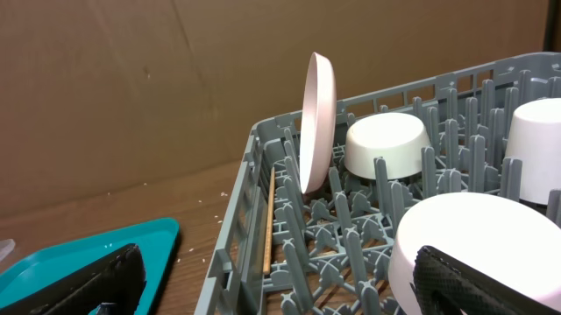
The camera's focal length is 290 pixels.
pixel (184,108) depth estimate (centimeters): 59.7
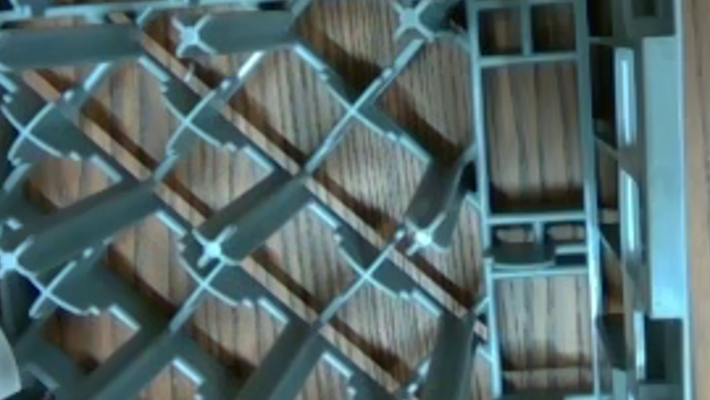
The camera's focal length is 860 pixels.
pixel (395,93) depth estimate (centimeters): 29.7
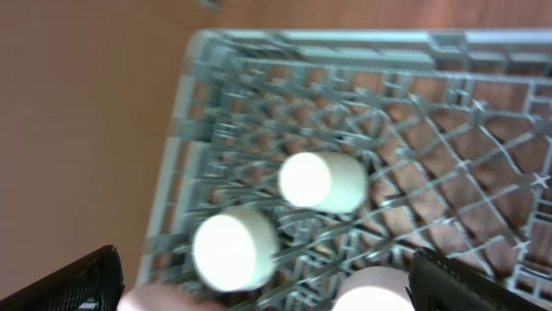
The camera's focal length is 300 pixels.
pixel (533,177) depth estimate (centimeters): 31.3
